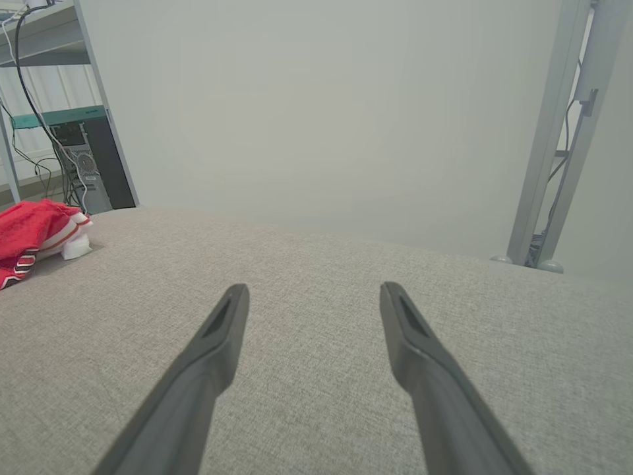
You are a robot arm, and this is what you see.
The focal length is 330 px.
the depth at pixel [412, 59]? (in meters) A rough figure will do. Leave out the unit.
0.52
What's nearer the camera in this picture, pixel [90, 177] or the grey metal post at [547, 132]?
grey metal post at [547, 132]
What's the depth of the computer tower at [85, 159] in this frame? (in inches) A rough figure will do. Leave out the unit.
55
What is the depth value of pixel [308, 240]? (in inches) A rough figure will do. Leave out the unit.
15
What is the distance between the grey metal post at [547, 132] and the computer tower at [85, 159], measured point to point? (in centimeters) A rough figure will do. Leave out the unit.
162
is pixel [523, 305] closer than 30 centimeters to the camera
Yep.
